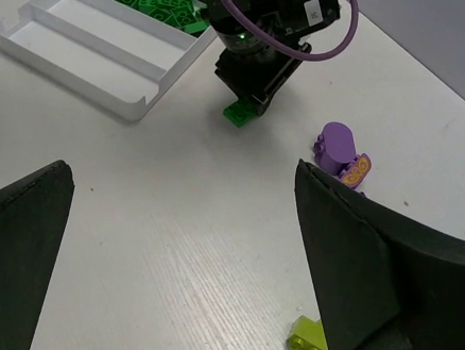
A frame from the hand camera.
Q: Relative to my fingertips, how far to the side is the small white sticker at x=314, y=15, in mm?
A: 110 millimetres right
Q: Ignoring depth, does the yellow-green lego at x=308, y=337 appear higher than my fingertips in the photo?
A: no
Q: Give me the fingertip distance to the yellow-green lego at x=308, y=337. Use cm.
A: 31.2 centimetres
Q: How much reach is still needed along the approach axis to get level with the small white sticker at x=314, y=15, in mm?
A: 242 millimetres
